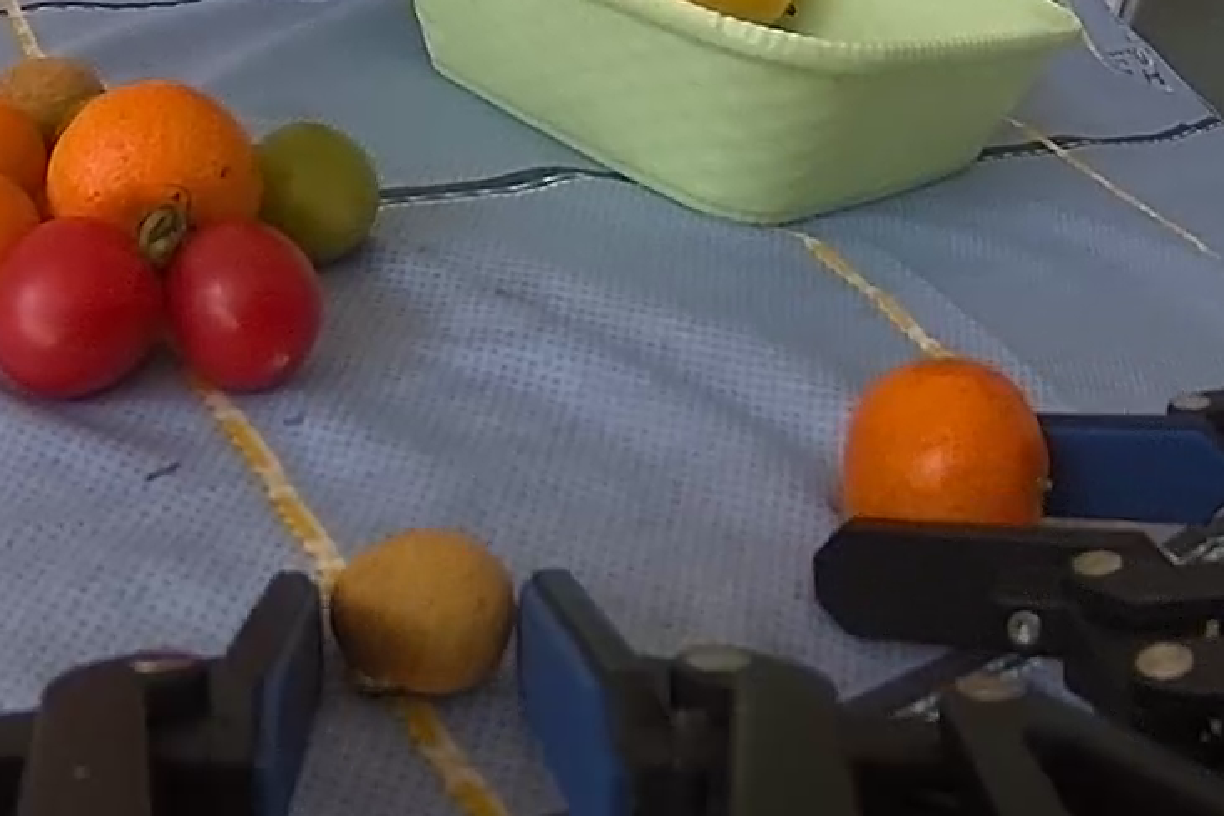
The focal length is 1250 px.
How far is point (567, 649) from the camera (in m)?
0.128
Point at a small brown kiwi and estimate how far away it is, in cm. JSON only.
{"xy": [422, 611], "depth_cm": 15.4}
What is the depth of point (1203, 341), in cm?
28.3
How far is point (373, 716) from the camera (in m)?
0.156
